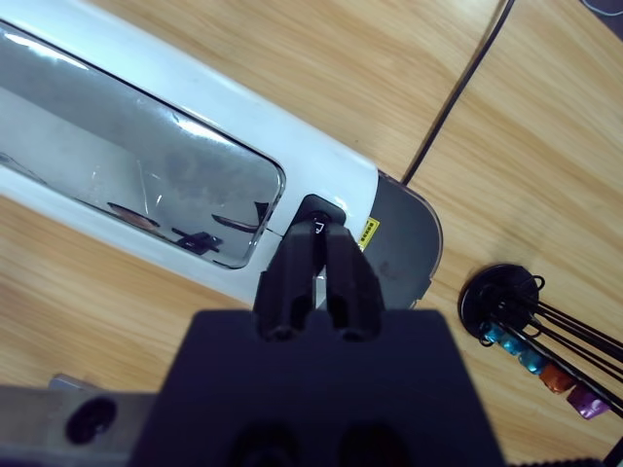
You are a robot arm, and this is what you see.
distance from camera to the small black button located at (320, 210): 12.0cm
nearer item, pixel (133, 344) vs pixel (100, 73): pixel (100, 73)
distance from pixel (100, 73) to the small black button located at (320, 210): 9.8cm
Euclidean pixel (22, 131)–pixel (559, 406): 66.9cm
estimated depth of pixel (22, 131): 10.6cm
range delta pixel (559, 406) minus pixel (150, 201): 33.2cm
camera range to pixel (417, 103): 32.3cm
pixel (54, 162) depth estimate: 11.1cm
